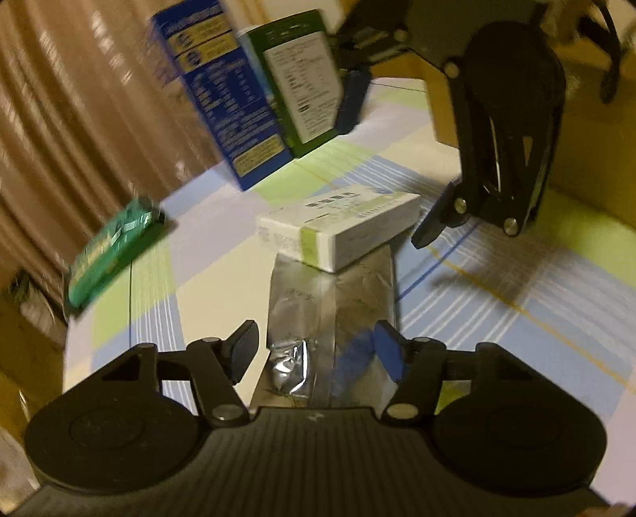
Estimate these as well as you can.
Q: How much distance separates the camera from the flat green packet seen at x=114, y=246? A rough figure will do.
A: Relative to the camera, the flat green packet seen at x=114, y=246 sits at a depth of 34 centimeters.
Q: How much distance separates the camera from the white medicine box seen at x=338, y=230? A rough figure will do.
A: Relative to the camera, the white medicine box seen at x=338, y=230 sits at a depth of 16 centimeters.
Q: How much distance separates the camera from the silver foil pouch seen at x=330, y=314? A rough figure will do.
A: Relative to the camera, the silver foil pouch seen at x=330, y=314 sits at a depth of 15 centimeters.
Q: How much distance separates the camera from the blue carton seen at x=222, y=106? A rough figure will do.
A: Relative to the camera, the blue carton seen at x=222, y=106 sits at a depth of 32 centimeters.
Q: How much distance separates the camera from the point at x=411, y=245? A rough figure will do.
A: Relative to the camera, the point at x=411, y=245 sits at a depth of 23 centimeters.
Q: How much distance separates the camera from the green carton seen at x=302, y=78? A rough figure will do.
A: Relative to the camera, the green carton seen at x=302, y=78 sits at a depth of 35 centimeters.
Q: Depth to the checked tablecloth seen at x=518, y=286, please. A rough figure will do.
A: The distance from the camera to the checked tablecloth seen at x=518, y=286 is 17 centimeters.
